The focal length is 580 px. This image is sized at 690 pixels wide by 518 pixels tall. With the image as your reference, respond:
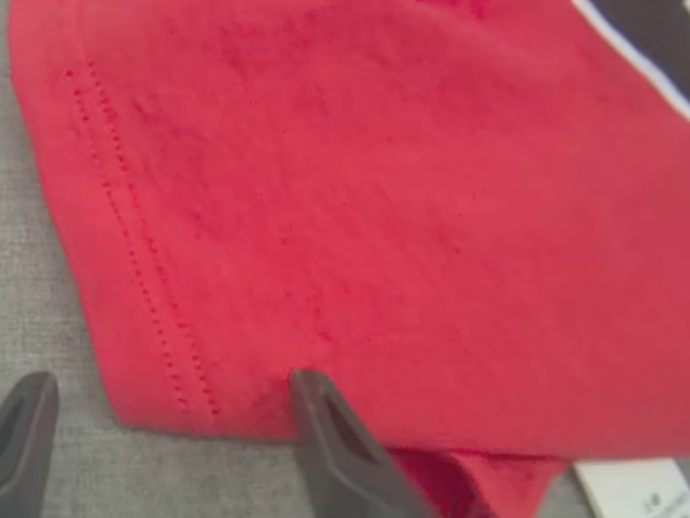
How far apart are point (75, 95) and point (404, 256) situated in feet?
0.246

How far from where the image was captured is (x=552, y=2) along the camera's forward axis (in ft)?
0.529

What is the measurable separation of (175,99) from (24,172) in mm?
37

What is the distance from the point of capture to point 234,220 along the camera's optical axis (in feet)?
0.384

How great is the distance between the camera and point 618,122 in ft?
0.492

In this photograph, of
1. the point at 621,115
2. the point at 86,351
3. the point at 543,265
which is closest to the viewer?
the point at 86,351

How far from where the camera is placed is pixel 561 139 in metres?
0.145

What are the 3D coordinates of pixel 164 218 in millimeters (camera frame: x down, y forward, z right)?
(-8, 112, -35)

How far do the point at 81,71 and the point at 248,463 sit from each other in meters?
0.088

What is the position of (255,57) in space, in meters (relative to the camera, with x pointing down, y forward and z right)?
(-0.042, 0.125, -0.018)

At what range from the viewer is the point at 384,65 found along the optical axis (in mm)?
136

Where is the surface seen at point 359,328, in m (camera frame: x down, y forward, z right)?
(0.013, 0.116, 0.003)

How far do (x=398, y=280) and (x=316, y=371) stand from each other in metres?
0.029

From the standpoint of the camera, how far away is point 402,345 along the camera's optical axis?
0.117 m

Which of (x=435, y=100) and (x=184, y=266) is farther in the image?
(x=435, y=100)

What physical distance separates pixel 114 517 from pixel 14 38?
10.5 cm

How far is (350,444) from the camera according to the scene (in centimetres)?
8.8

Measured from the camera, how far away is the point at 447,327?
12.1 cm

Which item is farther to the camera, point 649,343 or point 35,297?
point 649,343

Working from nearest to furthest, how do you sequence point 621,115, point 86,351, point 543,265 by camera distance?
1. point 86,351
2. point 543,265
3. point 621,115

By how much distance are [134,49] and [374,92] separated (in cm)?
5.2

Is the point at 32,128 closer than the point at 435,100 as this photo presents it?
Yes

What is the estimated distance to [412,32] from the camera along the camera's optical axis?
13.8 centimetres
